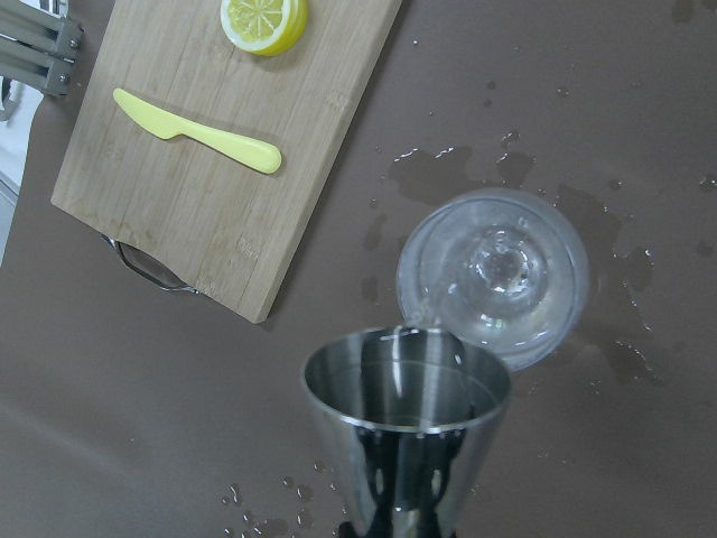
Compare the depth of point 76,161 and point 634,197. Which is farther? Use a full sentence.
Of point 76,161 and point 634,197, the one sitting further away is point 76,161.
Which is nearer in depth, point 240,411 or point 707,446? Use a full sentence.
In the depth comparison of point 240,411 and point 707,446, the closer one is point 707,446.
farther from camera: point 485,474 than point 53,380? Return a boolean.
false
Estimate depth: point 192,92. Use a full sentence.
In this image, the depth of point 192,92 is roughly 42.4 centimeters.
